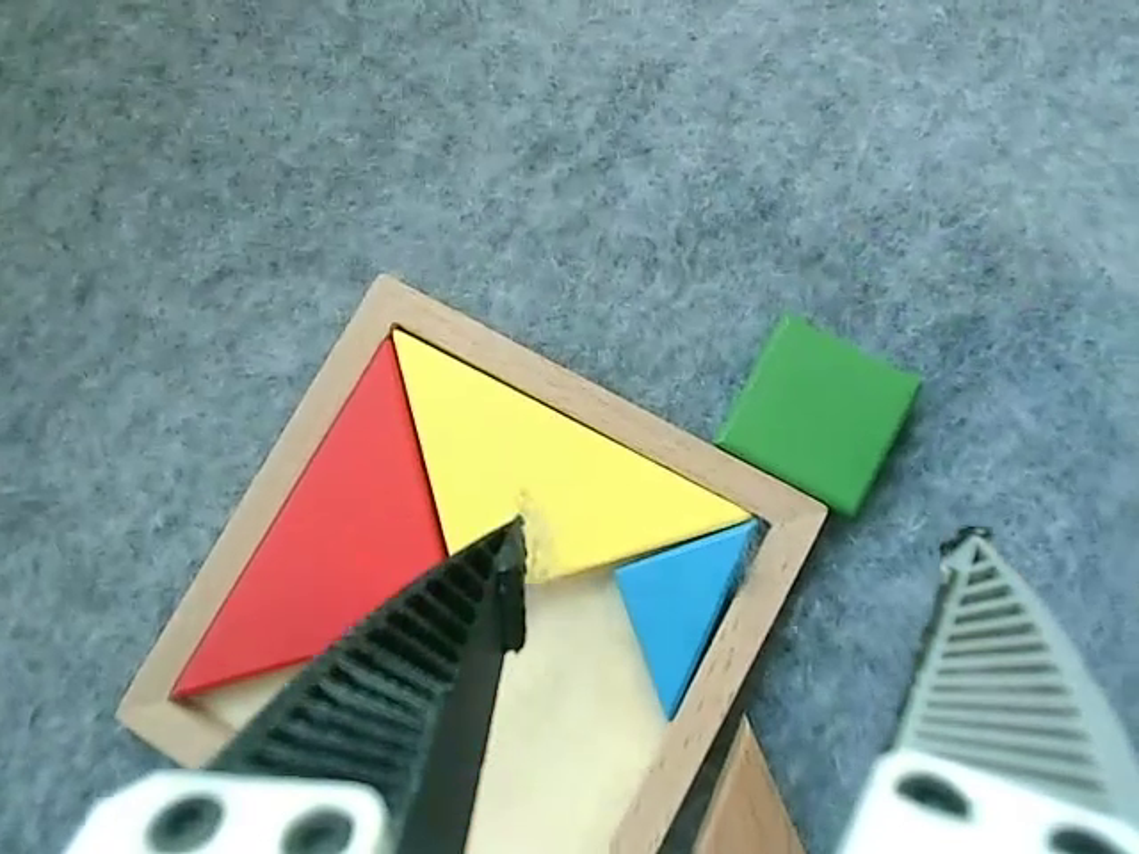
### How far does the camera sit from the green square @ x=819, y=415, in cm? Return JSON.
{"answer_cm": 18.4}

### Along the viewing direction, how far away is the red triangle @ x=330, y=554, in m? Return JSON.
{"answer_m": 0.188}

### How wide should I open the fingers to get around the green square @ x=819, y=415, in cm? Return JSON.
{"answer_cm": 3.5}

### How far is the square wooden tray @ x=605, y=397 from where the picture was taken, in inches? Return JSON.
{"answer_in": 7.5}

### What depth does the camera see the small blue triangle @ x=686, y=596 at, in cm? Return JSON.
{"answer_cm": 17.9}

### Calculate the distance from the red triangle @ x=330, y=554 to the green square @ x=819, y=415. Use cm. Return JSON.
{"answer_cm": 11.8}

